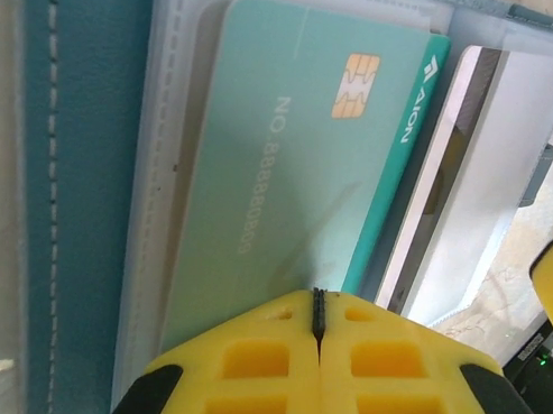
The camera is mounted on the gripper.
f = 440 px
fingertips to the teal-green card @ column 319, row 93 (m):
0.051
